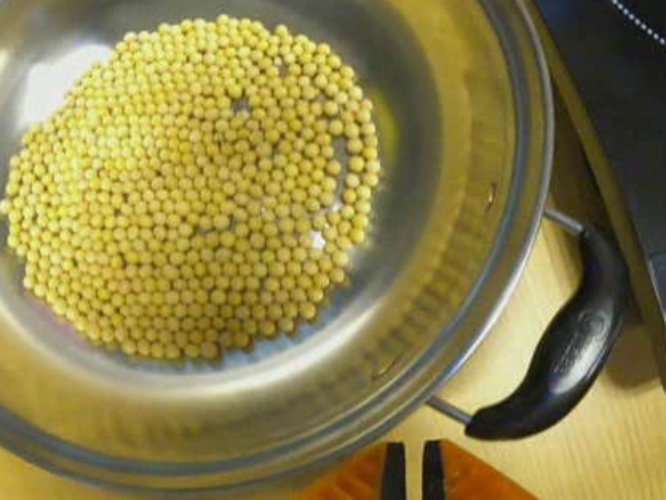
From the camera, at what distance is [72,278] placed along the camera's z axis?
0.681 ft

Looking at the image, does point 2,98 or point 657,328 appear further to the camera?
point 2,98

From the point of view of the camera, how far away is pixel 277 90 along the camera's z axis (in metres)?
0.217

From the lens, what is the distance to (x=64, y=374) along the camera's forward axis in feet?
0.622

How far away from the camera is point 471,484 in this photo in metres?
0.110

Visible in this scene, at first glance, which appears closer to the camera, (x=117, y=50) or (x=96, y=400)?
(x=96, y=400)

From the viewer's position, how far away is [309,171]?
211 mm

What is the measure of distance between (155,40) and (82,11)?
0.154 ft

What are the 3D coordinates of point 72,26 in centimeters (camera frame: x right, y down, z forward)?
(-13.8, -12.4, 21.4)

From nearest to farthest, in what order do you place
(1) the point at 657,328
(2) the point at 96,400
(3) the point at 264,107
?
1. (1) the point at 657,328
2. (2) the point at 96,400
3. (3) the point at 264,107

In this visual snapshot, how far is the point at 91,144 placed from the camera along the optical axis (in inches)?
8.55

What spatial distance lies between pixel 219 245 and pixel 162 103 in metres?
0.081

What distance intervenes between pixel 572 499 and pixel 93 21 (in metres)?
0.349

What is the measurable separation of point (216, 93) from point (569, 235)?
0.179 meters

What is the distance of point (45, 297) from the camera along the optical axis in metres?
0.205

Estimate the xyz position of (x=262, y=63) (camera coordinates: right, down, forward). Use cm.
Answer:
(-3.4, -9.6, 21.9)

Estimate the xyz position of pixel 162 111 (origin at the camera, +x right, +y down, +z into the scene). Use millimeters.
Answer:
(-80, -70, 218)

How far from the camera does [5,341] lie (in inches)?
7.37

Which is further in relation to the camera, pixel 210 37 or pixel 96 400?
pixel 210 37

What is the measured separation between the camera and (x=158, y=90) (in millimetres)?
219

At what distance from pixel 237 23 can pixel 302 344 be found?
0.170m

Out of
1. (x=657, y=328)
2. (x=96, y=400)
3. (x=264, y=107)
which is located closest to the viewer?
(x=657, y=328)

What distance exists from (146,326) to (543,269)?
17.6 cm
